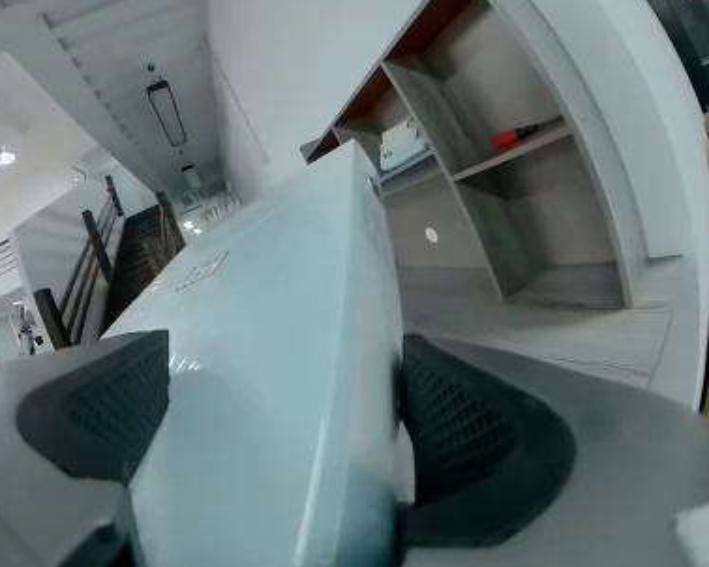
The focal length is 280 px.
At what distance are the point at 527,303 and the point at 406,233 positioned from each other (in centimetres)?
52.4

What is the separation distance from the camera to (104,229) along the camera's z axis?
3811 millimetres

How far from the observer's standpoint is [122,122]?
76.35 inches

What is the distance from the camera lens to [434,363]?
0.270 ft

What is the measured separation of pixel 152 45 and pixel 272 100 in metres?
1.367

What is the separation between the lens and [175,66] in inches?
65.25

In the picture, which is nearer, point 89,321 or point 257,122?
point 257,122

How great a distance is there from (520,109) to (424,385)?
56.9 cm

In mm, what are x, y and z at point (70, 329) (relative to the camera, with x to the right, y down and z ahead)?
(-2986, 742, 2238)

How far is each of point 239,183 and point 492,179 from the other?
11.807 feet

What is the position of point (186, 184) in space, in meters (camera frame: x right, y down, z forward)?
(-3.030, -1.685, 4.329)

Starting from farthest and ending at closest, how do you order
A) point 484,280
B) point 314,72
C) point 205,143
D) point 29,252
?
1. point 205,143
2. point 29,252
3. point 314,72
4. point 484,280

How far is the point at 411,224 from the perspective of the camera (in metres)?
0.929

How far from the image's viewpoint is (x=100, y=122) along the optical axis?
5.284 ft

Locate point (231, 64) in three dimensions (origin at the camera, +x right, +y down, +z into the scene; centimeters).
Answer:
(-80.4, -148.3, 143.4)

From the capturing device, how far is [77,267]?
2.768m

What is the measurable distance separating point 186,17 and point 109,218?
183.80 inches

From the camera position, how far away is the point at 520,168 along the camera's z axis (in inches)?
20.55

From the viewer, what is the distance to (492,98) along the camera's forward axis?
46.9 cm

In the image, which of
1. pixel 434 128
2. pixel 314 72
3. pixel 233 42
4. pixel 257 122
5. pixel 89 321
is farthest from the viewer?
pixel 89 321

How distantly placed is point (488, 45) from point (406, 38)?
15.7 cm

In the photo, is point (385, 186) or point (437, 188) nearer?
point (437, 188)

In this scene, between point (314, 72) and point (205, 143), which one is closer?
point (314, 72)
